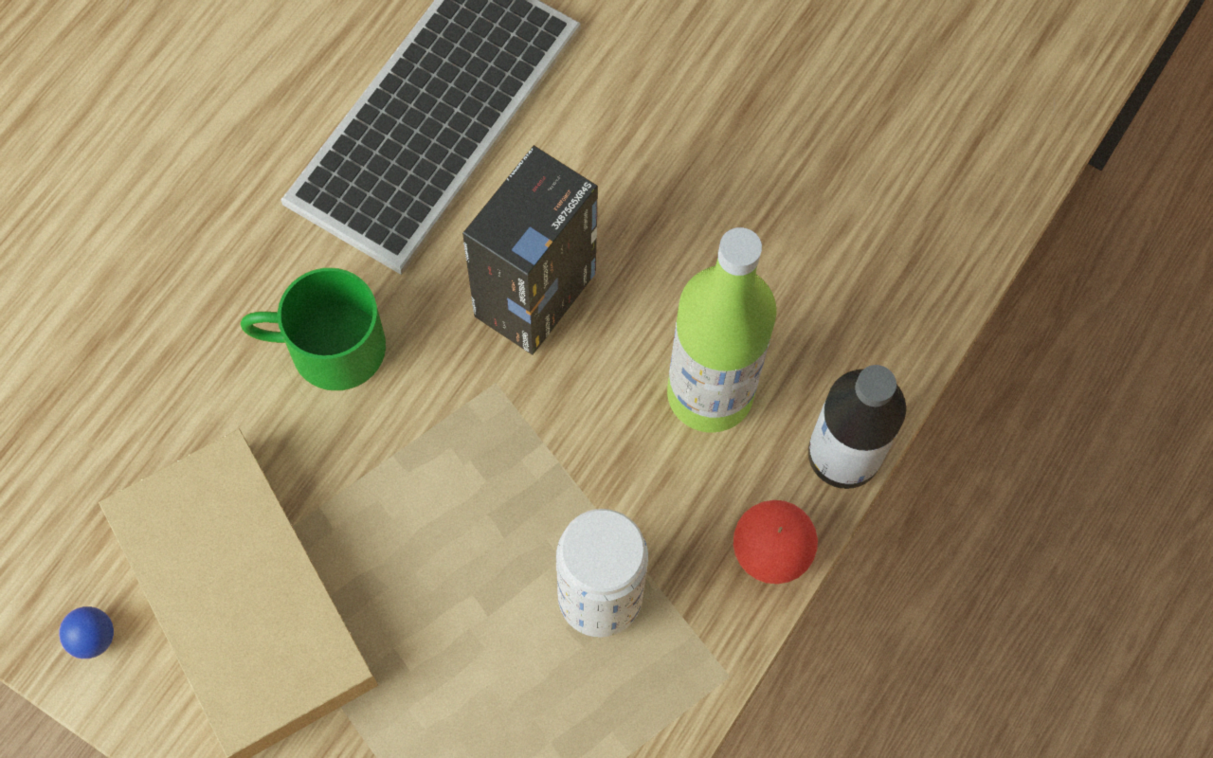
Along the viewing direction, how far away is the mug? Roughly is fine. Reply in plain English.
Depth: 1.6 meters.
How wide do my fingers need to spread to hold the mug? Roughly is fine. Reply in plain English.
0.1 meters or so.
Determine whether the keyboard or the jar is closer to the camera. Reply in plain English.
The jar, it seems.
